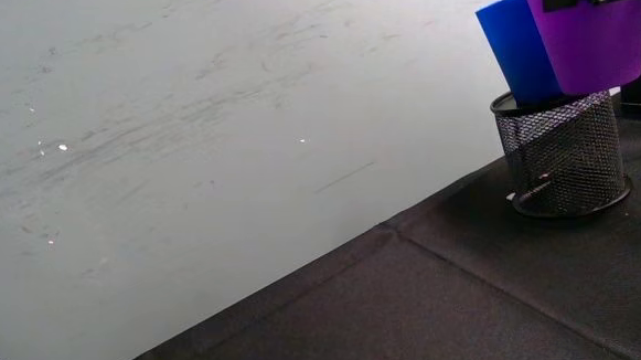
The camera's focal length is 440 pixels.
**Give your best guess for how wide the blue cup at (514, 43) is. Roughly is fine.**
Roughly 0.04 m

**How much length does the blue cup at (514, 43) have? Roughly is fine.**
Roughly 0.08 m

